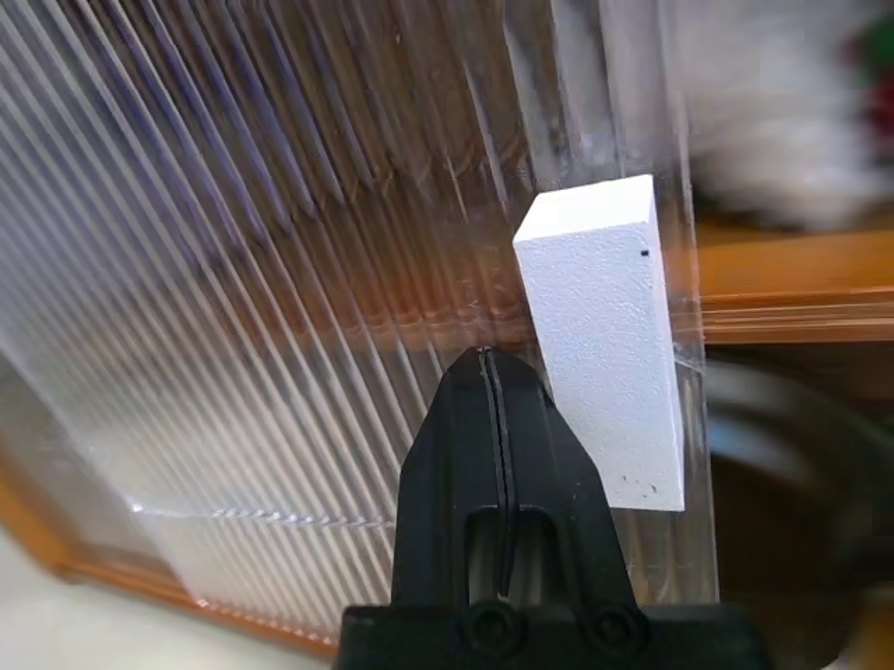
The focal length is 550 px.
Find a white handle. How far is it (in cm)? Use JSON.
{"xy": [602, 337], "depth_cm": 8.1}
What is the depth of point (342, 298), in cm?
14.6
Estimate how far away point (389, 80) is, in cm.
10.0
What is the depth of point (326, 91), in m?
0.107
